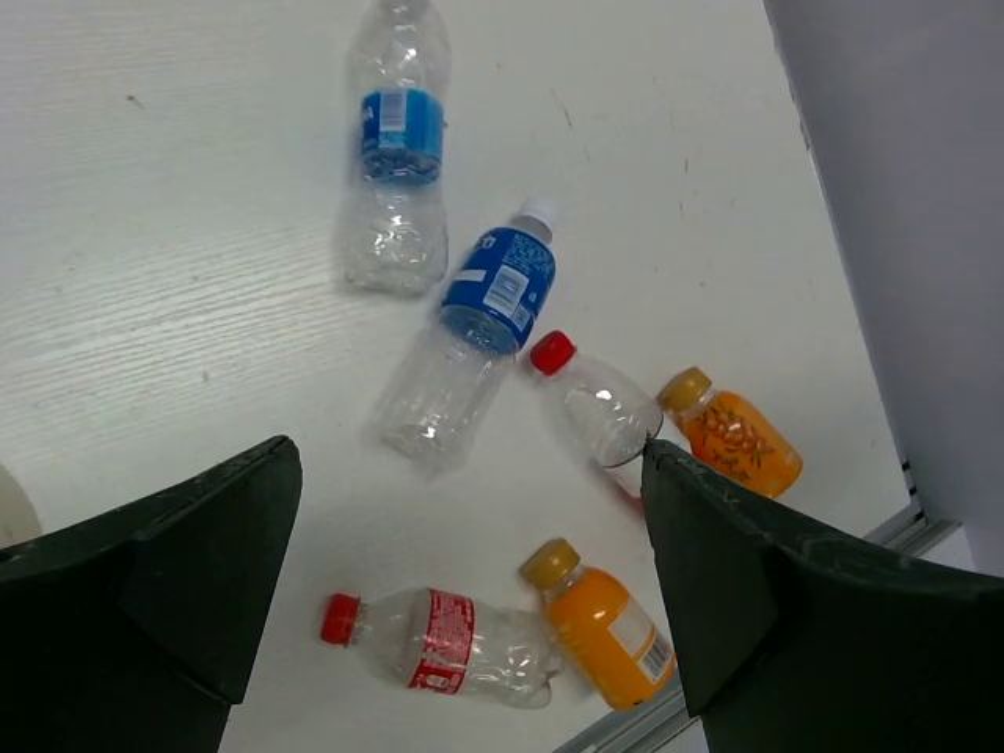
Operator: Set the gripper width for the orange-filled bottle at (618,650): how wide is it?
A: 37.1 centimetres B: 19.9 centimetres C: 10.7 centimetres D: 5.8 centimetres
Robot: D: 5.8 centimetres
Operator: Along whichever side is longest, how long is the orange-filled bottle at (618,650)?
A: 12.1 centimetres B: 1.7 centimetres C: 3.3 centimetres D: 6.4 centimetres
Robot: A: 12.1 centimetres
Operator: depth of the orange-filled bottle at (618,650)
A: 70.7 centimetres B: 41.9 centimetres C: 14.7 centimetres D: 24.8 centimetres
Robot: B: 41.9 centimetres
